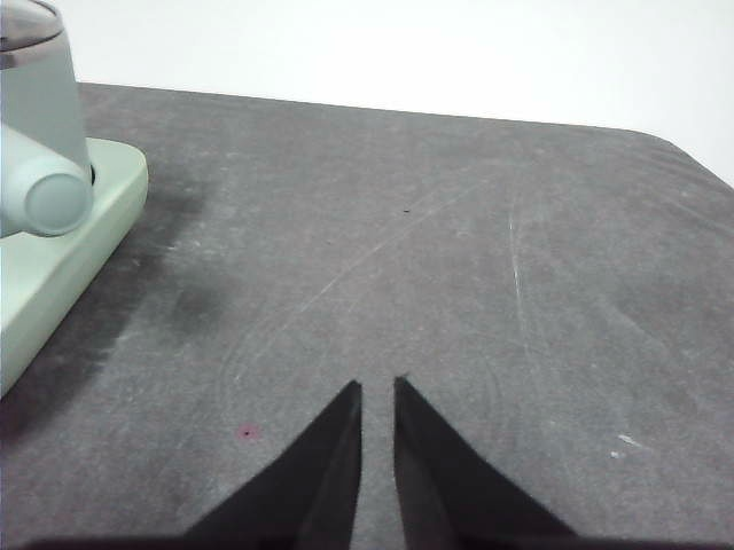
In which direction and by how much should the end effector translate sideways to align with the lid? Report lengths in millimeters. left: 184
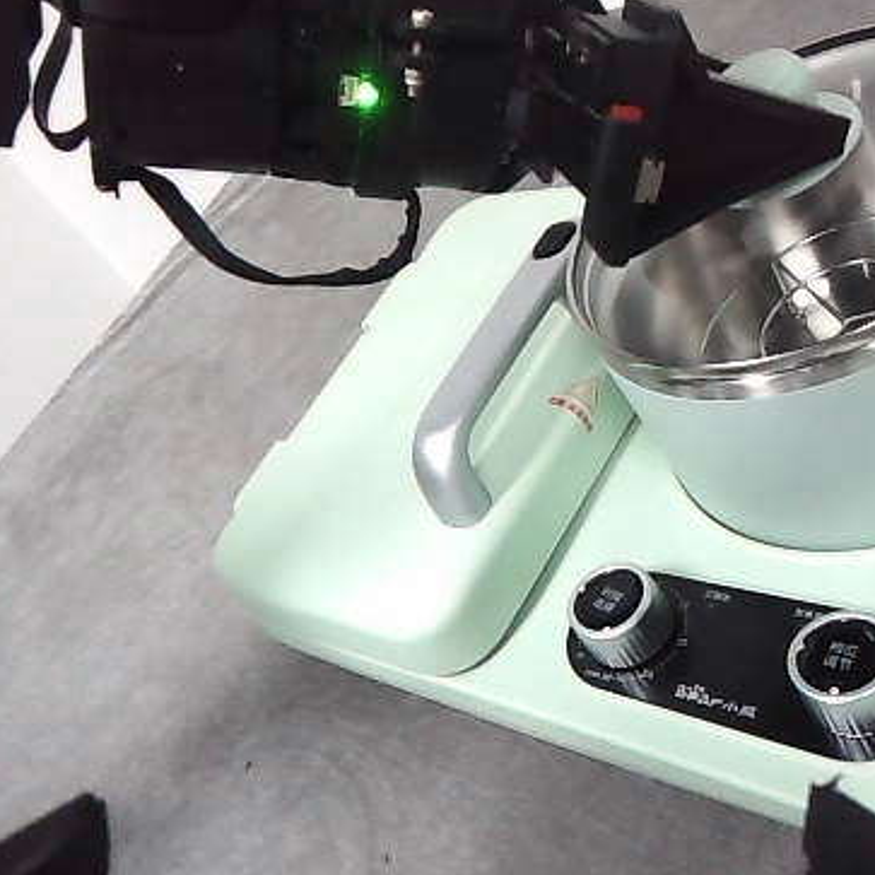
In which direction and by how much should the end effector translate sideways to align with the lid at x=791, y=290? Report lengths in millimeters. right: 121
